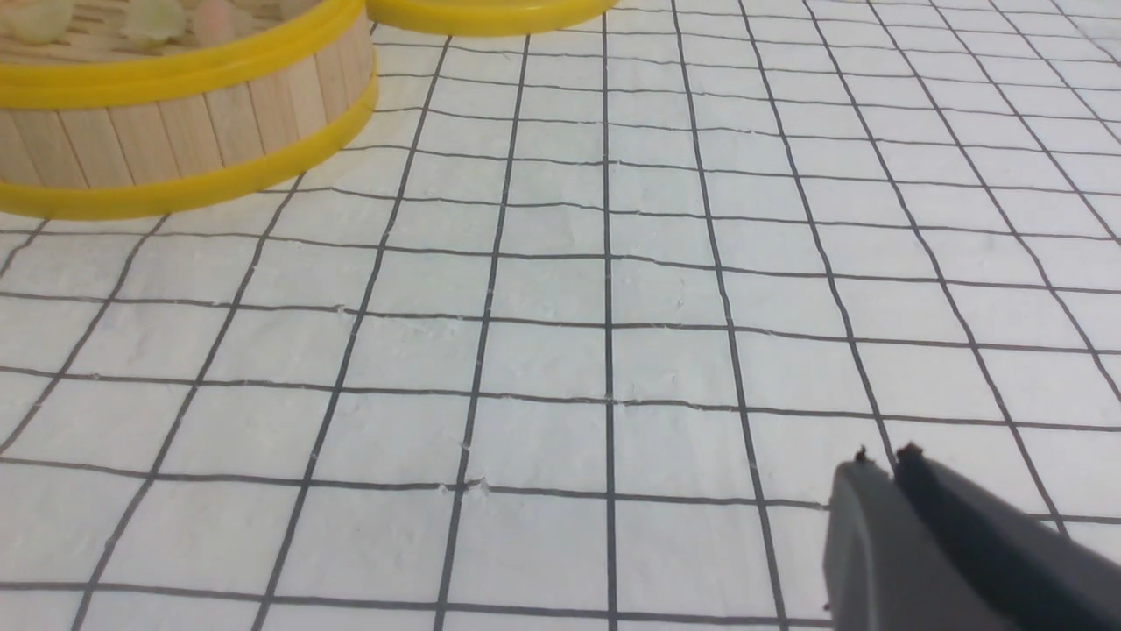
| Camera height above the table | 21 cm |
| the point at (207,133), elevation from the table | 3 cm |
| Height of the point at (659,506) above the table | 0 cm |
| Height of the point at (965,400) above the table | 0 cm |
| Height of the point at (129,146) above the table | 3 cm |
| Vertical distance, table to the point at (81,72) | 6 cm |
